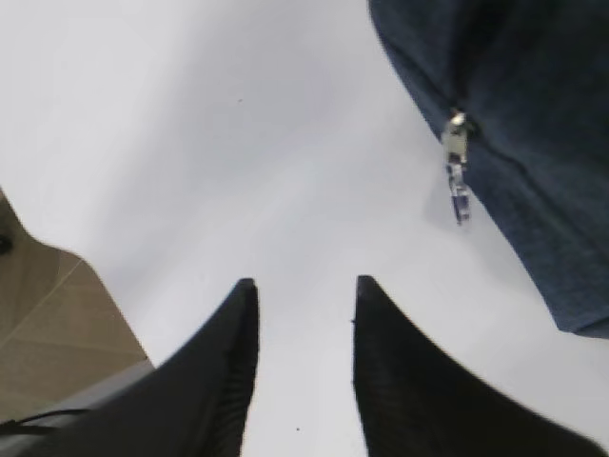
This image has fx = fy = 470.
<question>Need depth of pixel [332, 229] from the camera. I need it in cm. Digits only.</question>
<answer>22.6</answer>
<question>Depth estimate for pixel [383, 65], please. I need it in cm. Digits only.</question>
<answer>22.4</answer>
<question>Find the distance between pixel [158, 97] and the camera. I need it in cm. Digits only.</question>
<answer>28.7</answer>
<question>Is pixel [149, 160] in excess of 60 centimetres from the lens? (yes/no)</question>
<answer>No.</answer>
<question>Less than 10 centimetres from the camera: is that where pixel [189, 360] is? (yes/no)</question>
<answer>Yes.</answer>
